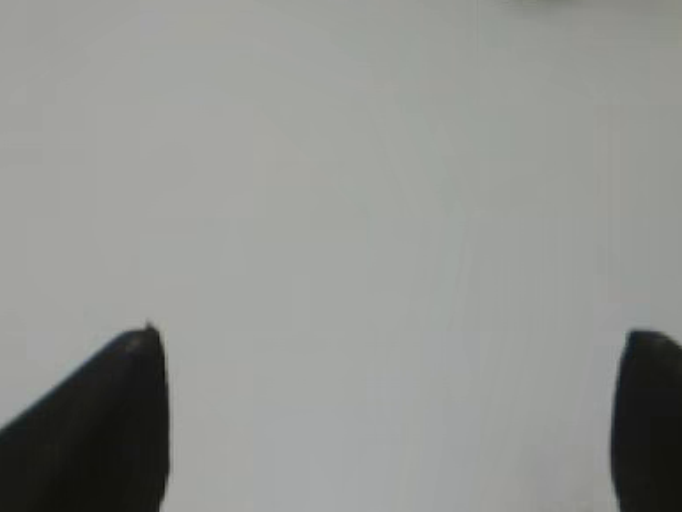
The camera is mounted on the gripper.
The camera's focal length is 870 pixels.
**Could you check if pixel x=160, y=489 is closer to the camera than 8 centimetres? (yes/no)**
no

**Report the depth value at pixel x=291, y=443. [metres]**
about 0.339 metres

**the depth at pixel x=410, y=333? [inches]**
about 14.3 inches

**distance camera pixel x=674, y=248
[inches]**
about 14.9 inches

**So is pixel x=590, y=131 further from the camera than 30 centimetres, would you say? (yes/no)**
yes

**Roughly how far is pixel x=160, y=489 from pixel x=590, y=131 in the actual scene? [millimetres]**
about 347 millimetres

